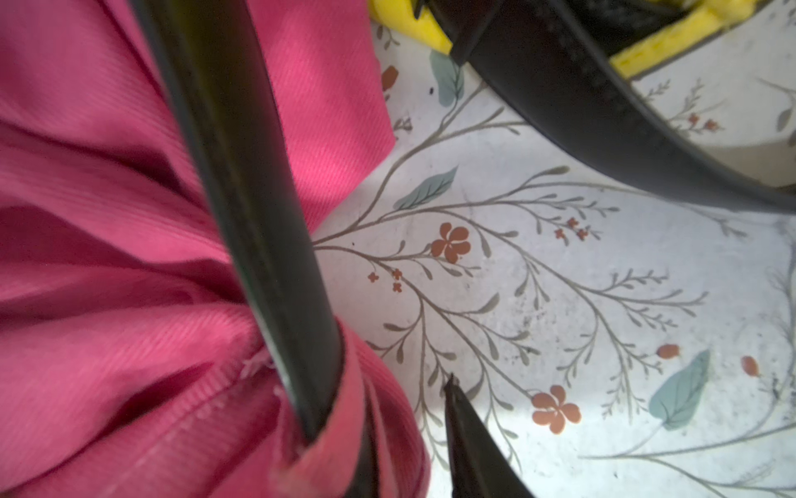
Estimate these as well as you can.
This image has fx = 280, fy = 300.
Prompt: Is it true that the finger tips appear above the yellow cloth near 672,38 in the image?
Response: no

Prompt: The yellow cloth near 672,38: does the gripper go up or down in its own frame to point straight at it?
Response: up

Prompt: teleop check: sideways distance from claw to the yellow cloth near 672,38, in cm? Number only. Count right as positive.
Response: 7.2

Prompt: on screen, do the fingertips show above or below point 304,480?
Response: above

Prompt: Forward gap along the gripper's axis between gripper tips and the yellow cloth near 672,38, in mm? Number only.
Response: 25

